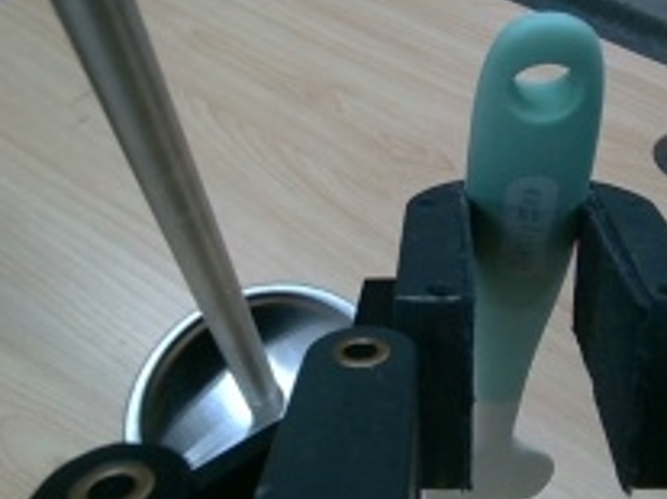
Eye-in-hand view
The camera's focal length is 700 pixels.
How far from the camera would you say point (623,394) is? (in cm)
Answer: That's 8.0 centimetres.
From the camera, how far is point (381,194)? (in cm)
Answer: That's 47.5 centimetres.
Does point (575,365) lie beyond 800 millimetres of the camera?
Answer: No.
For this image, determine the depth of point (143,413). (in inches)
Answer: 15.7 inches from the camera.
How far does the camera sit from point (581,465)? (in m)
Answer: 0.361 metres, roughly.
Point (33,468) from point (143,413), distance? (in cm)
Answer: approx 5.9 centimetres
